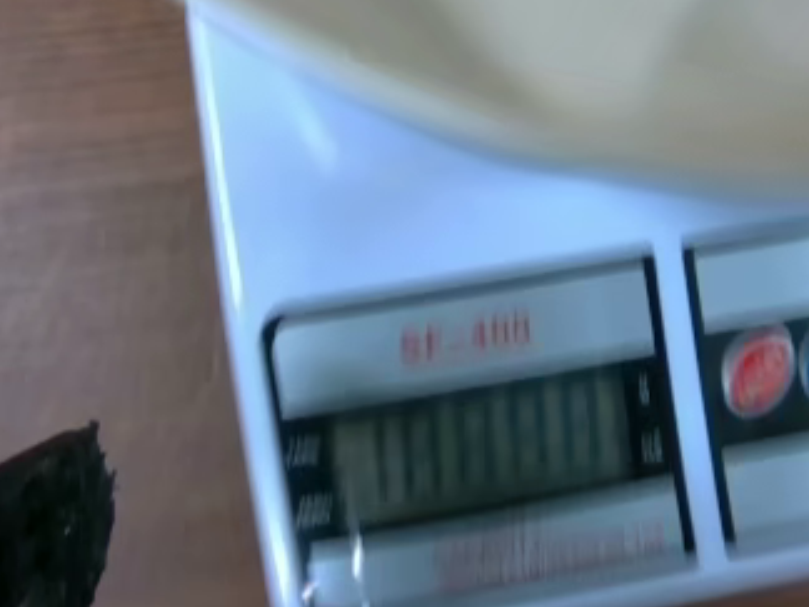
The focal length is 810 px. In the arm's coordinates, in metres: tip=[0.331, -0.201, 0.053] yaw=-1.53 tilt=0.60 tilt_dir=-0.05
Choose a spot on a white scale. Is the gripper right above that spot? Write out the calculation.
White scale: at (568, 365)
Going straight down, the gripper lands at: (484, 427)
Gap right in the image ≈ 0.014 m
Gap up in the image ≈ 0.010 m
Image right, in the arm's axes = (cos(yaw), sin(yaw)) = (cos(-1.53), sin(-1.53)) = (0.041, -0.999)
Image up, in the arm's axes = (-sin(yaw), cos(yaw)) = (0.999, 0.041)
Move = gap right * image right + gap up * image up = 0.014 * (0.041, -0.999) + 0.010 * (0.999, 0.041) = (0.011, -0.014) m
New position = tip + move = (0.331, -0.201) + (0.011, -0.014) = (0.342, -0.215) m
Distance to move = sqrt(0.011^2 + (-0.014)^2) = 0.018 m
Lined up (within 0.02 m)? 0.018 < 0.02, so yes
